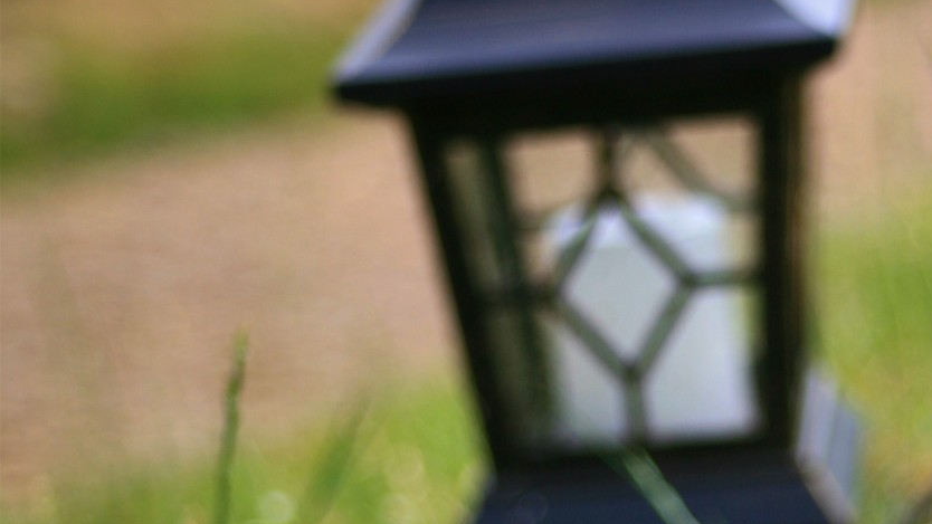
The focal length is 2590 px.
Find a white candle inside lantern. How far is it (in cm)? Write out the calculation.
Location: (631, 315)
Opposite edges: (642, 197), (659, 439)
Apparent span = √((659 - 642)² + (439 - 197)²) = 243 px
True span ≈ 7.7 cm
Distance = focal length · true span / apparent span = 2590 · 7.7 / 243 = 82.1 cm
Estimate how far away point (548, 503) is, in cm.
83.0
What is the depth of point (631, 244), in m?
0.80
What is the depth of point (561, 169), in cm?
79.3
